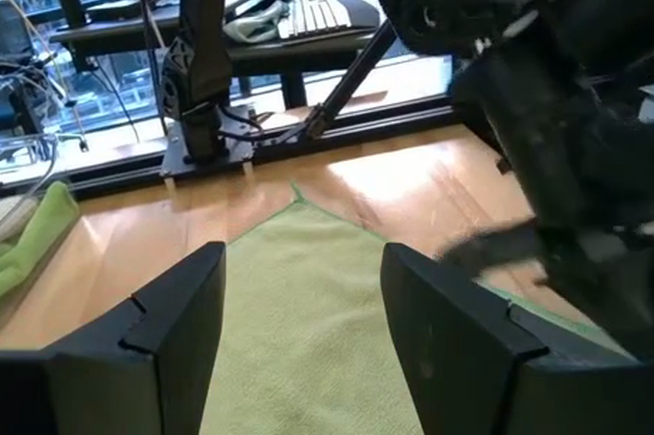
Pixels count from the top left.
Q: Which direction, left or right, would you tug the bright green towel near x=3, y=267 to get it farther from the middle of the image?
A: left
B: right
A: A
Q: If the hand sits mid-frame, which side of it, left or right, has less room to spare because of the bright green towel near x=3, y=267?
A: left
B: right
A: A
